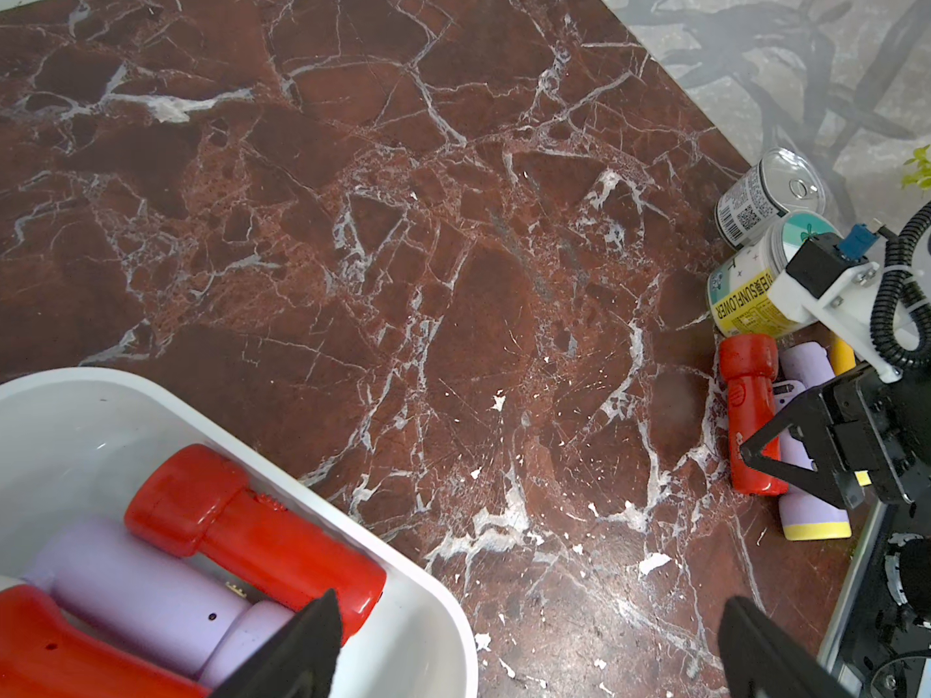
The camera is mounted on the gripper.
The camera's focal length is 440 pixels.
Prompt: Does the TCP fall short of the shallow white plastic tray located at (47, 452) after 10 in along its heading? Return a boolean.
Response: False

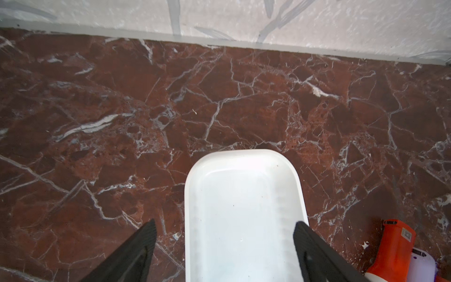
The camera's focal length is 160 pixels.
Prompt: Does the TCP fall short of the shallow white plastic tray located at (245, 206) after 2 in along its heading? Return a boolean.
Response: True

